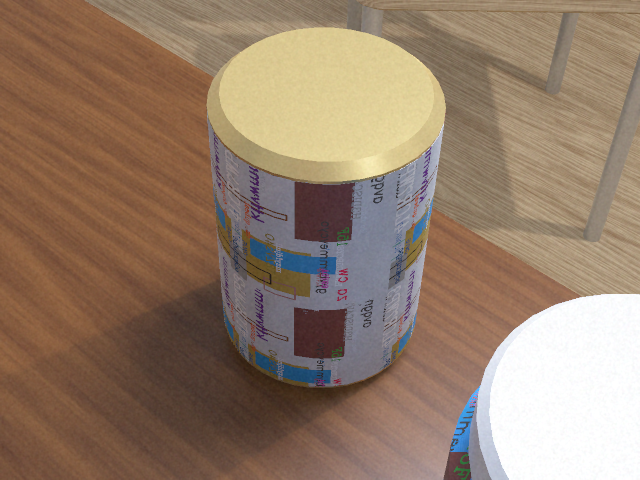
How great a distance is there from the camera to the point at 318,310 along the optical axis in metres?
0.320

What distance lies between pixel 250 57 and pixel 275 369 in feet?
0.366

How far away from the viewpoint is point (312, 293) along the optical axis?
31.4cm

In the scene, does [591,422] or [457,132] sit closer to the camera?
[591,422]

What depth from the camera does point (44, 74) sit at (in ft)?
1.580

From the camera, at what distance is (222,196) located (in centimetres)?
30.9

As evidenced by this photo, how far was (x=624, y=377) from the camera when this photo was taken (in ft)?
0.582

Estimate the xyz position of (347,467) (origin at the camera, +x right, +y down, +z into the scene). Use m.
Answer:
(0.009, 0.078, 0.335)

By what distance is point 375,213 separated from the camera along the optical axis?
0.292 meters

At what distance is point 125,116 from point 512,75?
151.0cm

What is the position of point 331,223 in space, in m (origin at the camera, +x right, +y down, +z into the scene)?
(0.003, -0.005, 0.291)

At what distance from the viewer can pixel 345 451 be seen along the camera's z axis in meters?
0.340

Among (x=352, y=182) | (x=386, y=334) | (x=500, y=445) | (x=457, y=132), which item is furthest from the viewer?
(x=457, y=132)

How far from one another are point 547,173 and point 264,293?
4.697 ft

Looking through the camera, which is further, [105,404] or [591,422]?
[105,404]

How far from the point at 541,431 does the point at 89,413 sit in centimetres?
21.7

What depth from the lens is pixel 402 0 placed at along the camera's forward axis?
1.241 m
